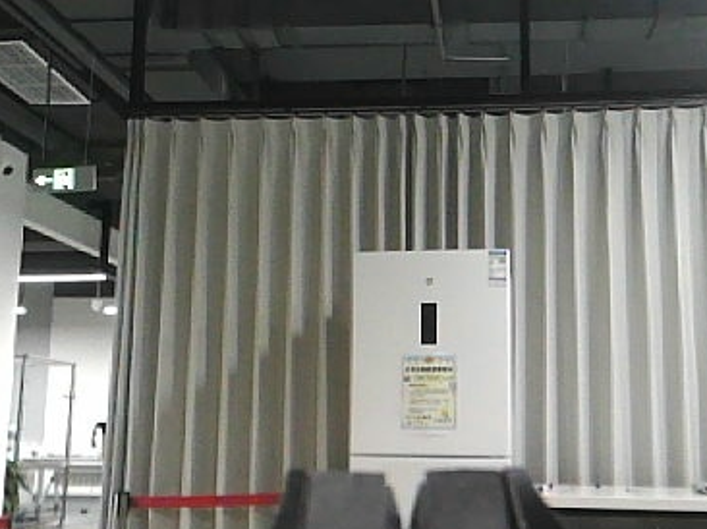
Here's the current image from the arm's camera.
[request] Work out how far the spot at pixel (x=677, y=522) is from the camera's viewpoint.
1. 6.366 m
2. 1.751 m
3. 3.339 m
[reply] 3
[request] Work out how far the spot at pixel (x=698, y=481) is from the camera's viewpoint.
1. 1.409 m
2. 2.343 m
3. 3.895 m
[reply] 3
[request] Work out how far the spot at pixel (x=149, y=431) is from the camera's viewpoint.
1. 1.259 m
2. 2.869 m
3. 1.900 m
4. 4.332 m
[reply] 4
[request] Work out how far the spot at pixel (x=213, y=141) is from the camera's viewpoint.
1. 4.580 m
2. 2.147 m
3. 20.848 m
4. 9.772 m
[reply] 1
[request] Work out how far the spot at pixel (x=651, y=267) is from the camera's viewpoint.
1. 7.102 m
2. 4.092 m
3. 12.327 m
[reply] 2
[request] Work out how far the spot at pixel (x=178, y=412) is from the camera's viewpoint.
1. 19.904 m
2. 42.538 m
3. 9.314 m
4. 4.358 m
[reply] 4
